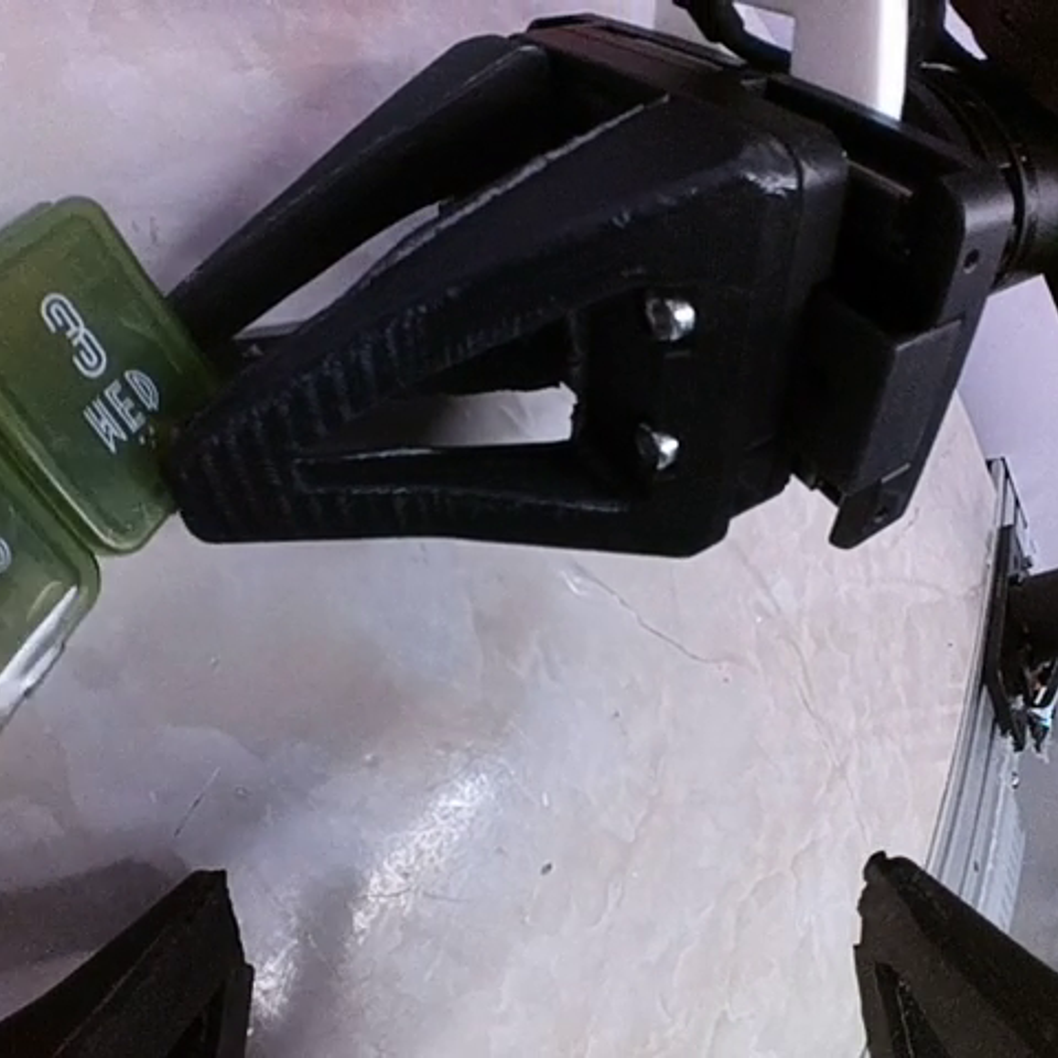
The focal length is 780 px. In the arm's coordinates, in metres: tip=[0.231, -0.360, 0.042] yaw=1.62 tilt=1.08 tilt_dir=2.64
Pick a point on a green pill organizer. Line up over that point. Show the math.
Green pill organizer: pixel (65, 351)
Where the gripper would land: (398, 899)
Error right in the image ~ -0.069 m
Error up in the image ~ 0.064 m
Image right, in the arm's axes = (cos(yaw), sin(yaw)) = (cos(1.62), sin(1.62)) = (-0.049, 0.999)
Image up, in the arm's axes = (-sin(yaw), cos(yaw)) = (-0.999, -0.049)
Move = error right * image right + error up * image up = -0.069 * (-0.049, 0.999) + 0.064 * (-0.999, -0.049) = (-0.061, -0.072) m
Target = tip + move = (0.231, -0.360) + (-0.061, -0.072) = (0.170, -0.432) m
Length of the move = sqrt((-0.061)**2 + (-0.072)**2) = 0.094 m
Already lined up (within 0.02 m)? 0.094 >= 0.02, so no
